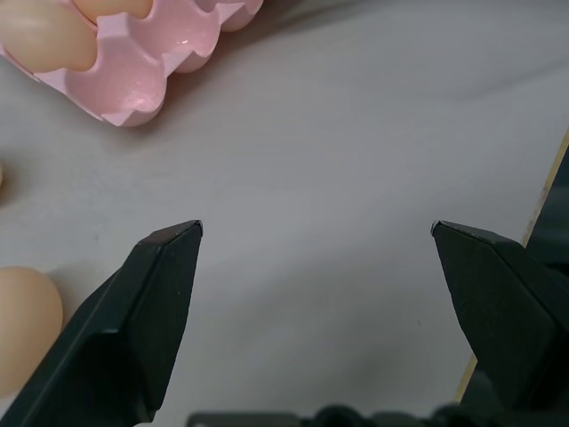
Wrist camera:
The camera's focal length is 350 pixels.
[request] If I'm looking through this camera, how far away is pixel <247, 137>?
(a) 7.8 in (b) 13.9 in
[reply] a
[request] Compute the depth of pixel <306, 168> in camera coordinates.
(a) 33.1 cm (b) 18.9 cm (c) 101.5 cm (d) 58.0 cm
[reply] b
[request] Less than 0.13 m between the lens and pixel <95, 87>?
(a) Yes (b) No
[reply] b
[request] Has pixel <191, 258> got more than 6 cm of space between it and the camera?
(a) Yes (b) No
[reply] a
